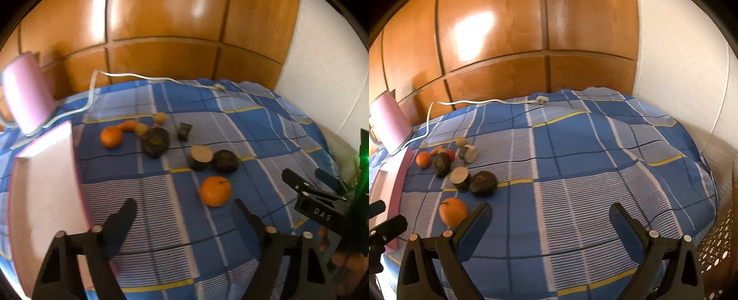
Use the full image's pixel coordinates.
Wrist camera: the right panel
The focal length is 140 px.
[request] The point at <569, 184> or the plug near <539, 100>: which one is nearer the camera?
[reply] point at <569, 184>
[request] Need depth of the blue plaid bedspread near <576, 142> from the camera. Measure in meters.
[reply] 0.264
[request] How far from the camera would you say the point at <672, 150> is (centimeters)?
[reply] 20.6
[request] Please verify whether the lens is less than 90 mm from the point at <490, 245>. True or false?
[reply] false
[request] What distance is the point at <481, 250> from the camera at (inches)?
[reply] 4.9
